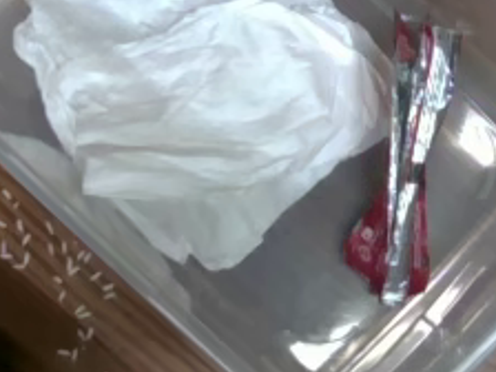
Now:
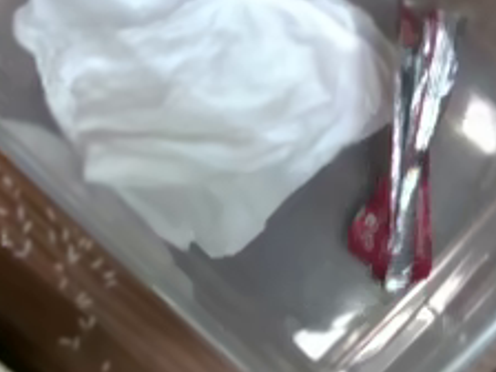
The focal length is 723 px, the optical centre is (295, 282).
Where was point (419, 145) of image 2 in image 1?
[416, 158]
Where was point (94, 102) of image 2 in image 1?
[93, 116]
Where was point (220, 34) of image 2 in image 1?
[219, 49]
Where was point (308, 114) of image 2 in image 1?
[306, 128]
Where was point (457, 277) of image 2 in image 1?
[454, 290]
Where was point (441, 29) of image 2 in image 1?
[437, 45]
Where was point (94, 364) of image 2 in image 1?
out of view
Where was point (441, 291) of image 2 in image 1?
[439, 303]
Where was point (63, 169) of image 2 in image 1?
[62, 182]
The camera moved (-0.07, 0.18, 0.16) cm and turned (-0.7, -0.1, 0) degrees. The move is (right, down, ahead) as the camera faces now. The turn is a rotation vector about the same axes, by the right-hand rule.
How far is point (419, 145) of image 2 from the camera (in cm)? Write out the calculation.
In image 1: (416, 158)
Lens distortion: small
Corrected for the turn = (416, 158) rotated by (0.7, 0.1, 0) degrees = (418, 149)
Parallax in y = 149 - 145 = 4 px, too small to triangulate
Depth by eye: about 30.7 cm
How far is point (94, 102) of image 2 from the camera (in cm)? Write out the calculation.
In image 1: (93, 116)
Lens distortion: small
Corrected for the turn = (93, 116) rotated by (0.7, 0.1, 0) degrees = (94, 107)
Parallax in y = 107 - 102 = 5 px, too small to triangulate
Depth by eye: about 32.1 cm
